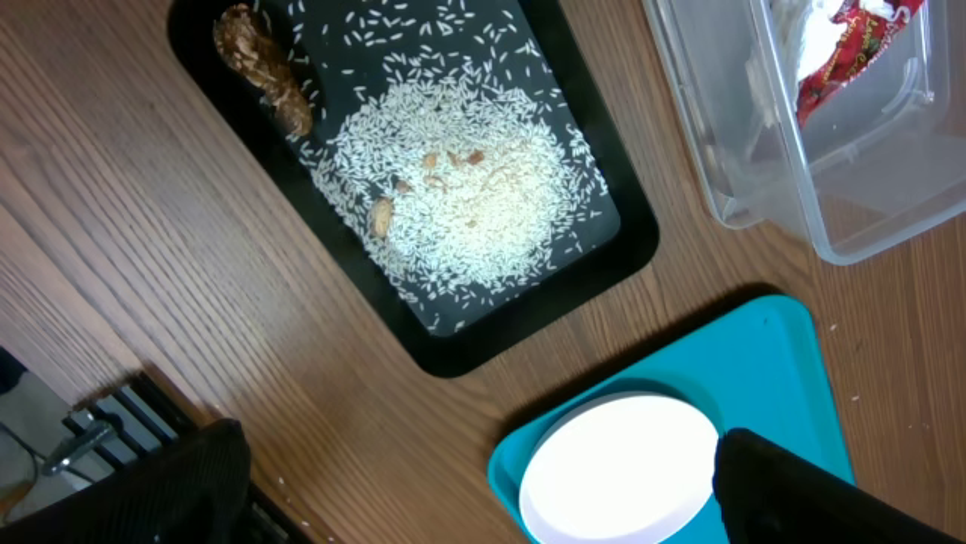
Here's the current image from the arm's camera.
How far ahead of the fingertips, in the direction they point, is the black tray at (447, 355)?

23.0 cm.

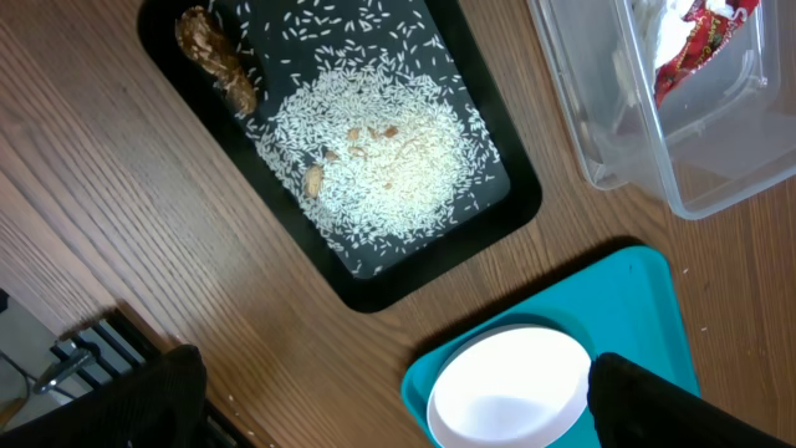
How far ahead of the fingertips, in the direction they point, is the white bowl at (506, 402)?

25.1 cm.

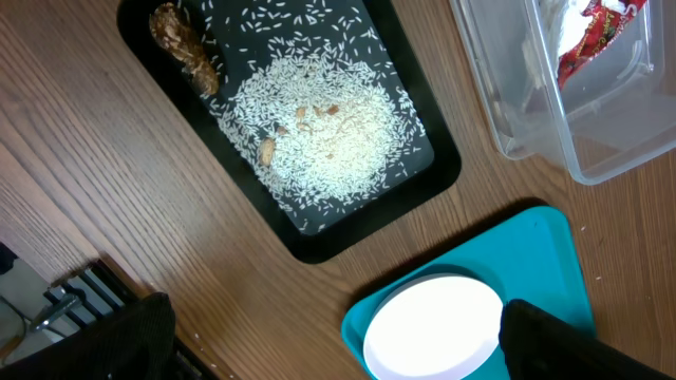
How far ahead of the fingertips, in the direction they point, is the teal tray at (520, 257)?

28.1 cm.

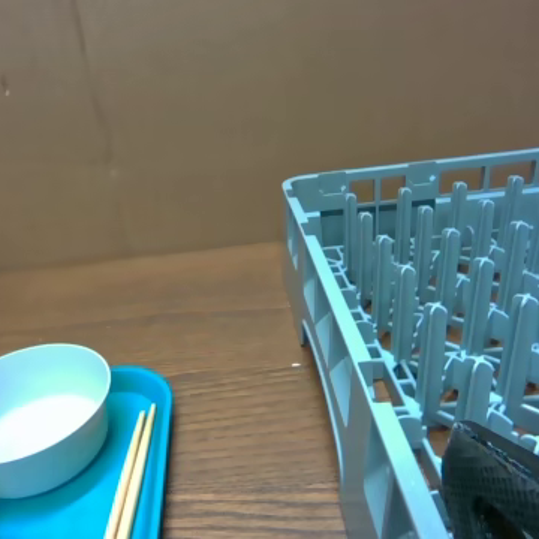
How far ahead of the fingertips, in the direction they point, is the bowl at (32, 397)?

22.6 cm.

